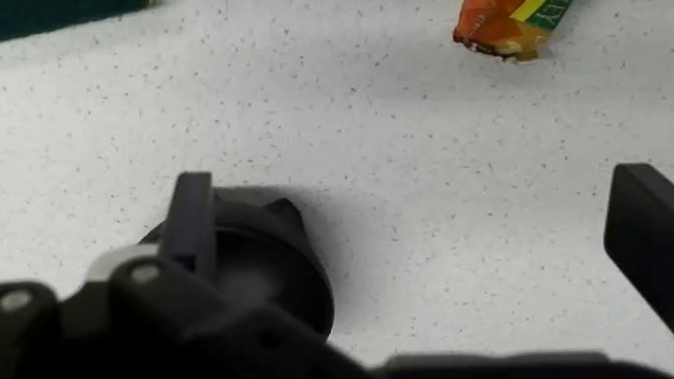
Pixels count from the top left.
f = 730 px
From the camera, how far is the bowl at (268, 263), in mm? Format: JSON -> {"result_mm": 407}
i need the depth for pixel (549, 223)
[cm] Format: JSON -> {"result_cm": 45.5}
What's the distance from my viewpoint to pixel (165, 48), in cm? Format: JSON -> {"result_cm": 38.6}
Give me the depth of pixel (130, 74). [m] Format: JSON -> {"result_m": 0.396}
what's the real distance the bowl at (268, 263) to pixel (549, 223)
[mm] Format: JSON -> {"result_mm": 172}
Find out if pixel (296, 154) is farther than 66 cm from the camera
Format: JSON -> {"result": false}
